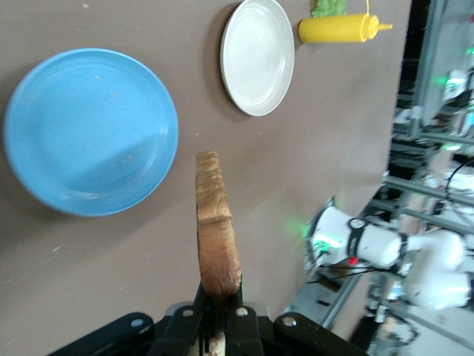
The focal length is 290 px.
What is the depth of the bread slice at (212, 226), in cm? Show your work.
Real size ~ 1.7 cm
Edge pixels: (197, 229), (231, 223)
Size in pixels = sqrt((231 - 197)**2 + (229 - 223)**2) = 35 px
Distance = focal length * real size / size in pixels = 290 * 1.7 / 35 = 14.1 cm
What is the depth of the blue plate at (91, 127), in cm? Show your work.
Real size ~ 20.1 cm
Edge pixels: (30, 192), (151, 71)
Size in pixels = sqrt((151 - 30)**2 + (192 - 71)**2) = 171 px
Distance = focal length * real size / size in pixels = 290 * 20.1 / 171 = 34.1 cm
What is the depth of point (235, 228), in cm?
63.8
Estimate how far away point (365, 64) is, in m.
0.943
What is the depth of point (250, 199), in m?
0.653
